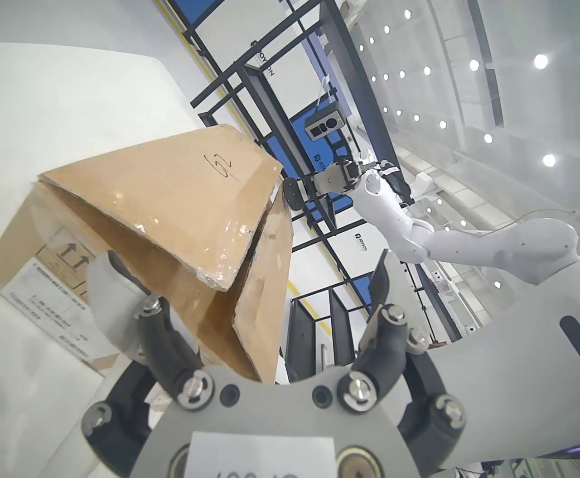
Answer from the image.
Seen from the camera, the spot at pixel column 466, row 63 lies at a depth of 138.0 in.
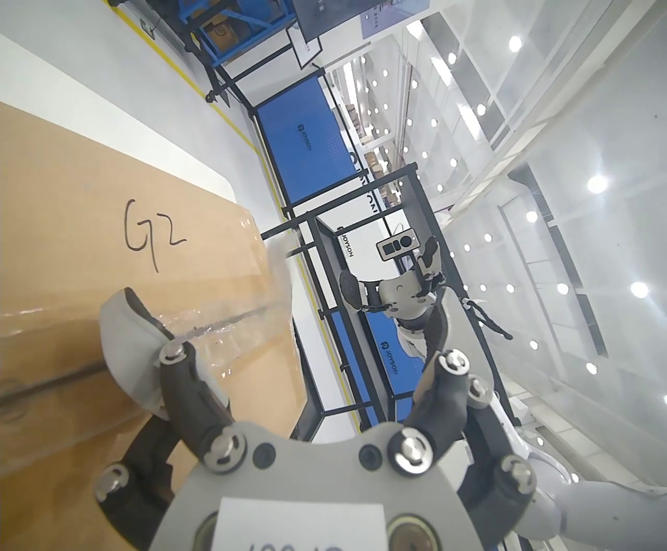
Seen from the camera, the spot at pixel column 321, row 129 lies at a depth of 120.9 in.
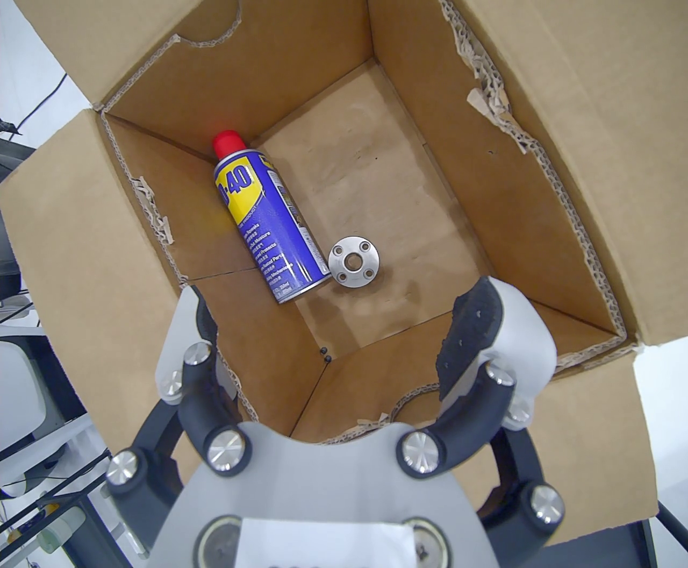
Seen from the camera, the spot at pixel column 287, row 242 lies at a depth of 10.1 in.
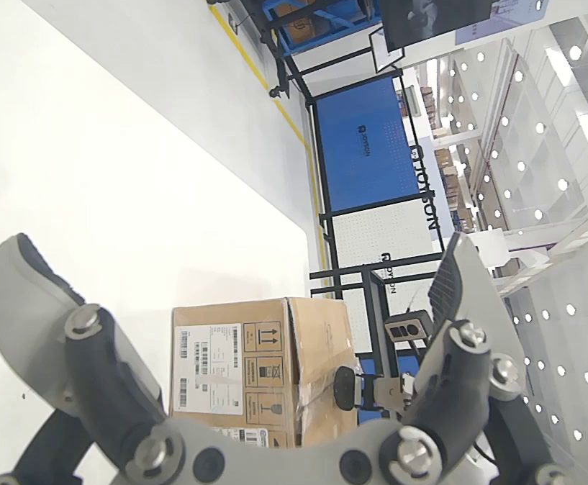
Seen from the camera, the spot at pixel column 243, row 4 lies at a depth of 94.1 in.
